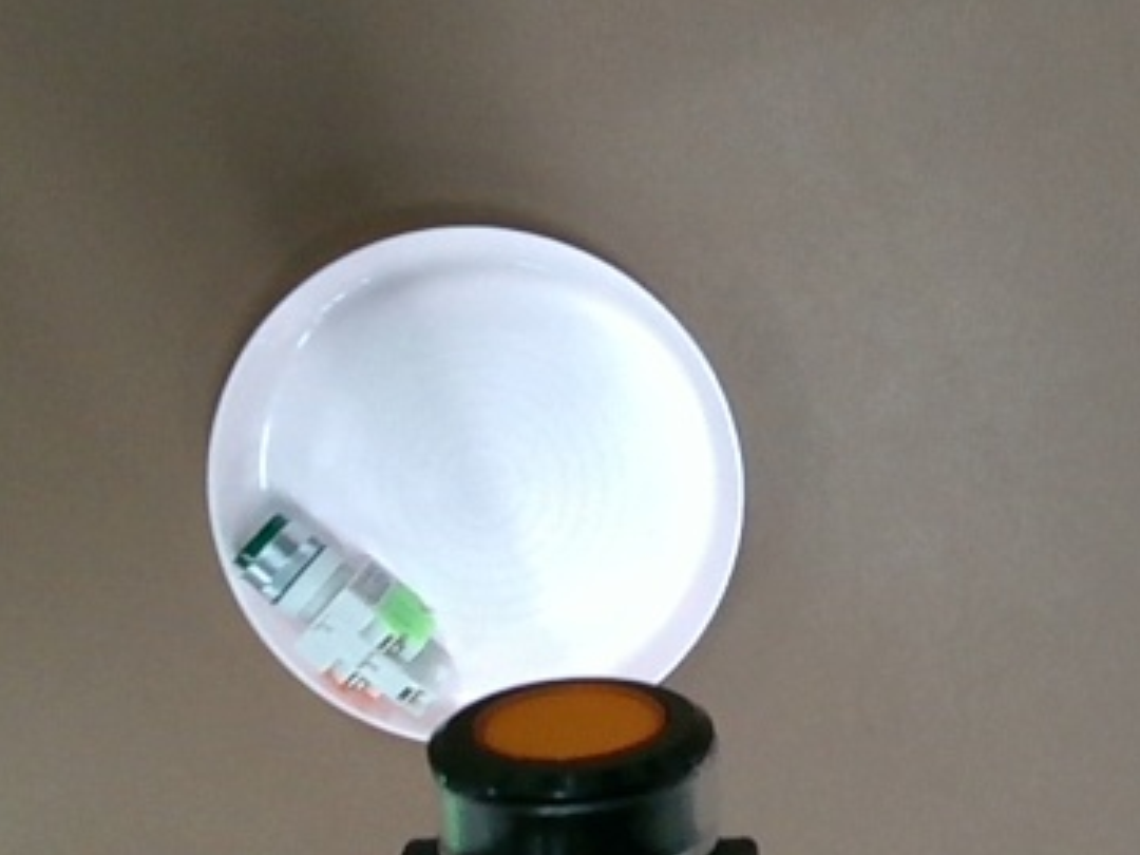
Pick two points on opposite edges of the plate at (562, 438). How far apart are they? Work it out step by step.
Actual size ≈ 18.3 cm
Edges: (212, 536), (728, 409)
Apparent size = √((728 − 212)² + (536 − 409)²) = 531 px
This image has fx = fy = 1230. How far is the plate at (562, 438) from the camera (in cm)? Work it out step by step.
Distance from the camera = focal length × actual size / apparent size = 1230 × 18.3 / 531 = 42.4 cm
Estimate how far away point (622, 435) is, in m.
0.432
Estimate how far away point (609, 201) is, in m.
0.419
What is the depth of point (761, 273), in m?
0.425
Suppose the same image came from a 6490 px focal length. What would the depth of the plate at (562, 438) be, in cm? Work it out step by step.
Distance from the camera = focal length × actual size / apparent size = 6490 × 18.3 / 531 = 223.7 cm
